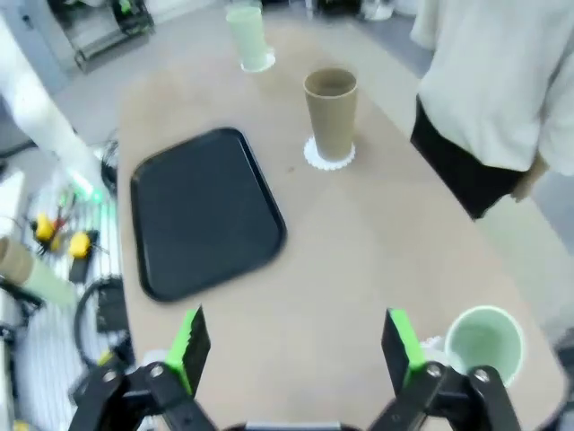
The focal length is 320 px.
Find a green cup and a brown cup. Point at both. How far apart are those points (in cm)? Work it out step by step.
Green cup: at (485, 336), depth ≈ 29.3 cm
Brown cup: at (332, 85), depth ≈ 50.0 cm
Offset in the image plane ≈ 37.9 cm
Depth offset = 50.0 - 29.3 = 20.7 cm
Distance = sqrt(offset in the image plane^2 + depth offset^2) = sqrt(37.9^2 + 20.7^2) = 43.2 cm
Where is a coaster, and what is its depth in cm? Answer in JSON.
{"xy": [316, 161], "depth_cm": 59.4}
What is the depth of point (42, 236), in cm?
72.6
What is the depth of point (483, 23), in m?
0.442
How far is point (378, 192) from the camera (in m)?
0.541
